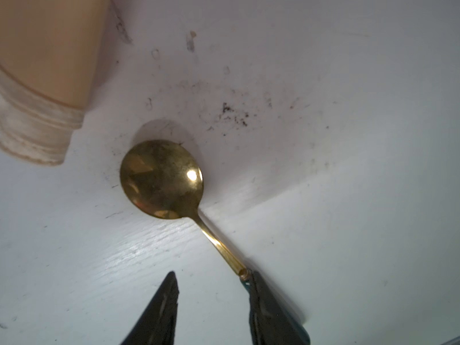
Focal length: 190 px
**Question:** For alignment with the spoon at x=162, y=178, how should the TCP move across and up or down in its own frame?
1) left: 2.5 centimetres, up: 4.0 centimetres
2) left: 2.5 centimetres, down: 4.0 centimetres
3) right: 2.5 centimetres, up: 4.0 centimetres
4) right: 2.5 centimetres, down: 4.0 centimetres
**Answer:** 1) left: 2.5 centimetres, up: 4.0 centimetres

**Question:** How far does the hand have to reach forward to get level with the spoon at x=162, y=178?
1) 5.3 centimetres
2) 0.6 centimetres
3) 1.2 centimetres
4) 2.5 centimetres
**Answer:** 4) 2.5 centimetres

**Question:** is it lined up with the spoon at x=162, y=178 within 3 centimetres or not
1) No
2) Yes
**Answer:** 1) No

